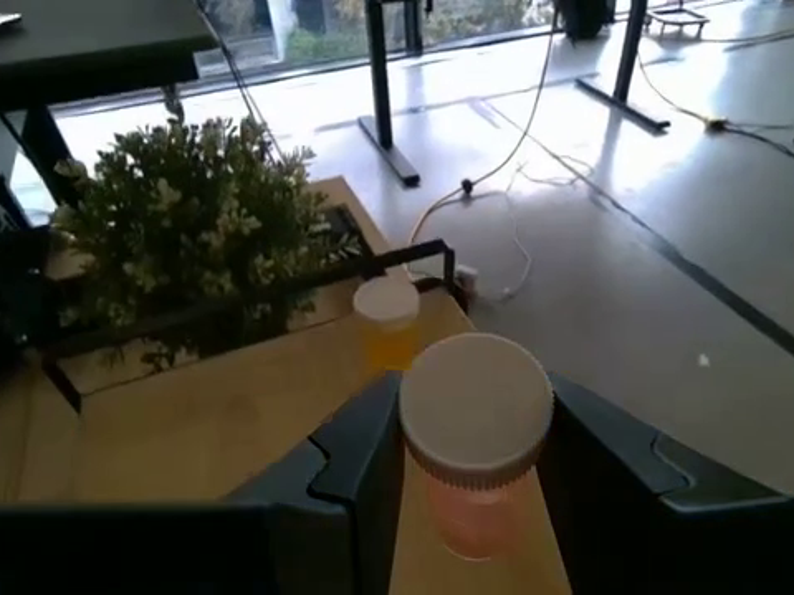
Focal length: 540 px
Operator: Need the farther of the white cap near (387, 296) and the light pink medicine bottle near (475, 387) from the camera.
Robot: The white cap
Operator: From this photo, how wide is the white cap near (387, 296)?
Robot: 2.7 cm
